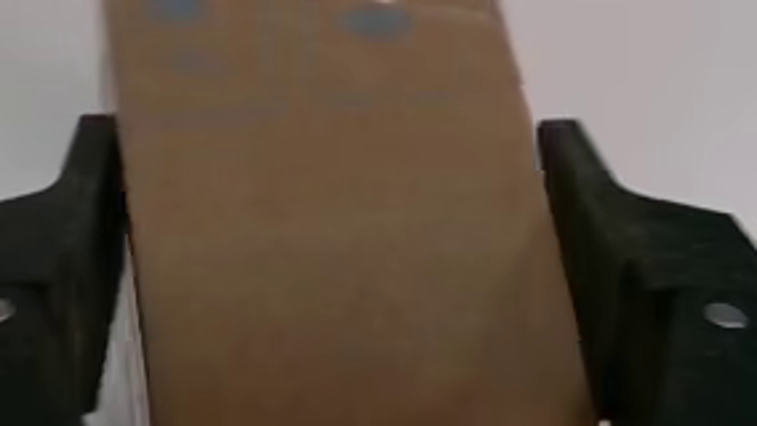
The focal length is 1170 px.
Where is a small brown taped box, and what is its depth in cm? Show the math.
Pixel: (323, 414)
Edge pixels: (135, 232), (540, 180)
Span in the image = √((540 - 135)² + (232 - 180)²) = 408 px
Actual span ≈ 5.1 cm
Distance = focal length · actual span / span in the image = 1170 · 5.1 / 408 = 14.6 cm
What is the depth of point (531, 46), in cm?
41.7
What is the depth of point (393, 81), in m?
0.150
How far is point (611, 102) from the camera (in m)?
0.412
